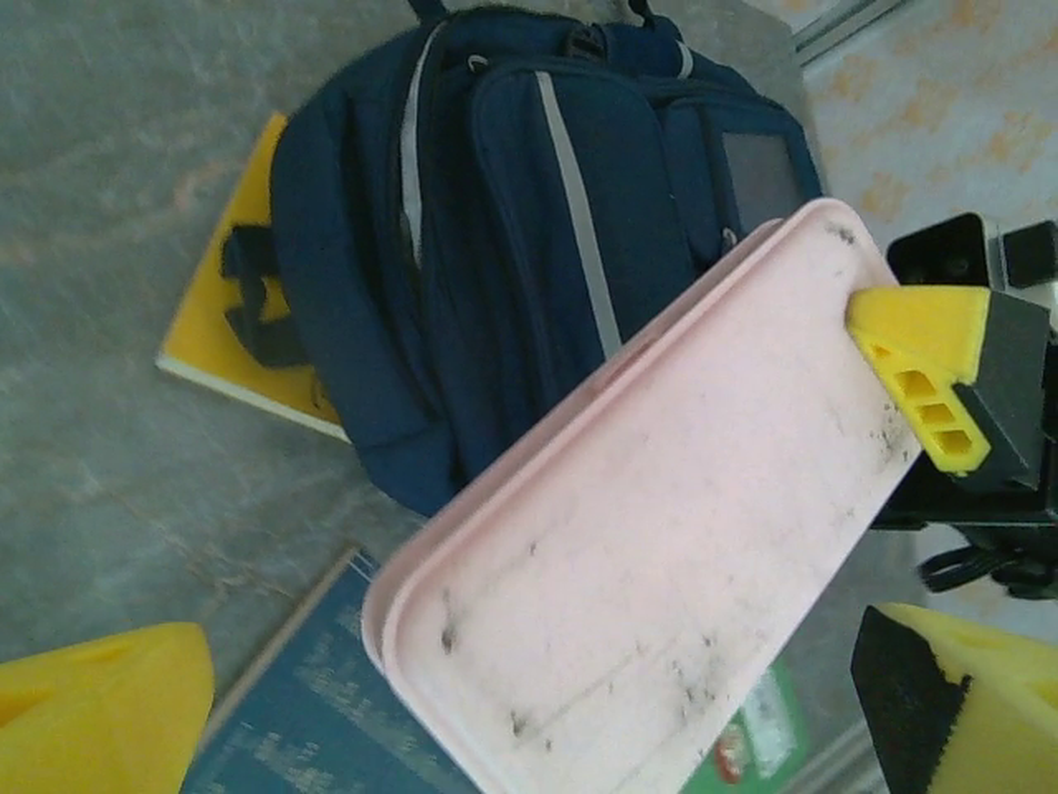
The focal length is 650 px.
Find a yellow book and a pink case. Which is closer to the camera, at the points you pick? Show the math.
Yellow book: pixel (204, 351), depth ≈ 28.0 cm
Pink case: pixel (579, 624), depth ≈ 15.2 cm
Compare the depths: 15.2 < 28.0
Closer: pink case
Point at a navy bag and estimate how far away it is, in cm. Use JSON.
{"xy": [508, 182], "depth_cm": 31.8}
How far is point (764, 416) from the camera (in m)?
0.183
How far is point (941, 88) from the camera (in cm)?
65.7
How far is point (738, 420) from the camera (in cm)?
17.9
